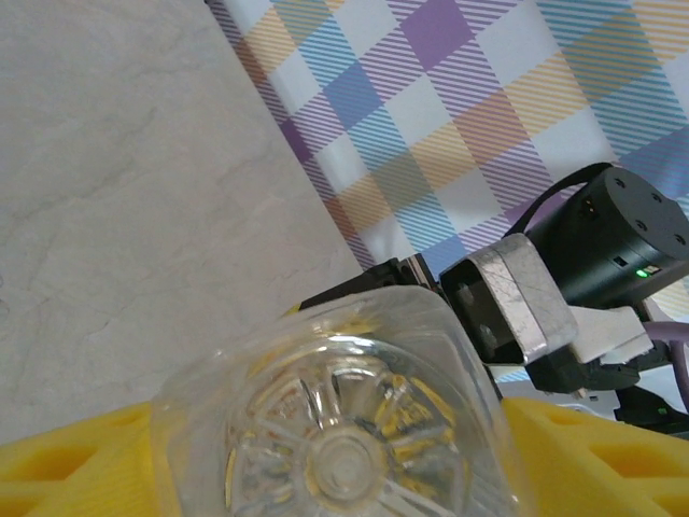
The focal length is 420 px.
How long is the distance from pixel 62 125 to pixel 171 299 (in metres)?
0.22

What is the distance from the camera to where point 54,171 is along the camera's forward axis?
1.399ft

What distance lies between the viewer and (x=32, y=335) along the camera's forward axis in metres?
0.36

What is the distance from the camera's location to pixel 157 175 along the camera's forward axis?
0.52 metres

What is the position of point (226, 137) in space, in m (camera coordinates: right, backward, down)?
(-0.171, -0.644, -0.187)

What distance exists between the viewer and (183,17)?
26.69 inches

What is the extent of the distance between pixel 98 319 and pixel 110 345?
0.03m

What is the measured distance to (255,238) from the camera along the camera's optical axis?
60.6 cm

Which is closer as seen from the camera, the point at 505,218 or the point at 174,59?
the point at 174,59

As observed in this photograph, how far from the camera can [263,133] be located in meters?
0.72

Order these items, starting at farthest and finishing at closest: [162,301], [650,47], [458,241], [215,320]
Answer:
[458,241]
[650,47]
[215,320]
[162,301]

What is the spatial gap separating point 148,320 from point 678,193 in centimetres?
71.6

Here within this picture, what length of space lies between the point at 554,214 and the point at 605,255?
33 mm

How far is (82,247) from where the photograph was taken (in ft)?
1.37

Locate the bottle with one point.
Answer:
(334, 442)

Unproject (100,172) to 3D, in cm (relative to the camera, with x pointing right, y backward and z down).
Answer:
(-26.3, -46.4, -9.6)

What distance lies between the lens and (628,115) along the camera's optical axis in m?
0.59
